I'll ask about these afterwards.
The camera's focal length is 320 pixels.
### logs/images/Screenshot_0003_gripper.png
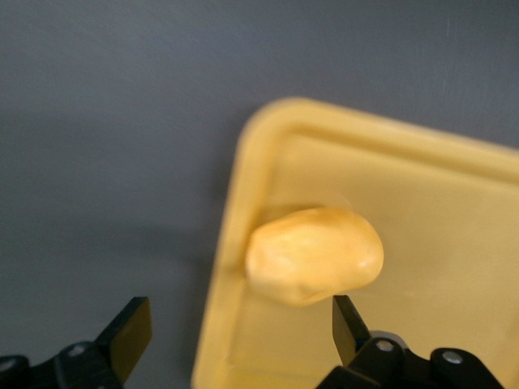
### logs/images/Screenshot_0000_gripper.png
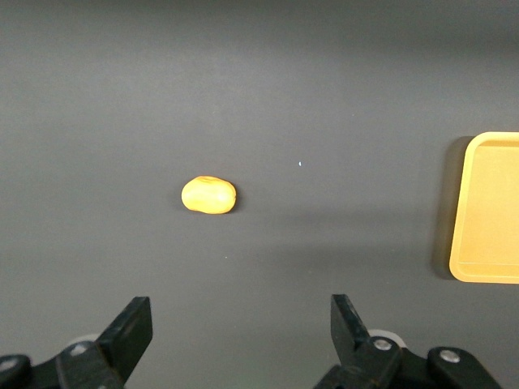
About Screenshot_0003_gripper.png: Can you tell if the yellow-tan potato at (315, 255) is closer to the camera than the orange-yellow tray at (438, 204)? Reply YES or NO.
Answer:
YES
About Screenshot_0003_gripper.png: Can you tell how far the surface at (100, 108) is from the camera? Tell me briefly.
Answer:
0.222 metres.
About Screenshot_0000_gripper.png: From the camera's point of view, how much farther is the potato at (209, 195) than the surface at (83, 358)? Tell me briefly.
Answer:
Something like 0.413 metres.
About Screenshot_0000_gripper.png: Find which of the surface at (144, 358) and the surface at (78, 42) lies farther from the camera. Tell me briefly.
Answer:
The surface at (144, 358) is further away.
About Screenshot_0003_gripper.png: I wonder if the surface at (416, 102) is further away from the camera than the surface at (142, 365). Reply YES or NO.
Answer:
NO
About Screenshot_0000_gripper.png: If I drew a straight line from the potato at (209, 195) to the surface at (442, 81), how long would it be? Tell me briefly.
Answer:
The distance is about 0.432 metres.
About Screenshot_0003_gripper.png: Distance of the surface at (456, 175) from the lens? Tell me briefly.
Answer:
Depth: 0.243 metres.
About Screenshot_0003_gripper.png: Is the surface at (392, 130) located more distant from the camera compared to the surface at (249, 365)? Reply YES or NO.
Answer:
NO
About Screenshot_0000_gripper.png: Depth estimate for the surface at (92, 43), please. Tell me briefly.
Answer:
I'd say 0.524 metres.
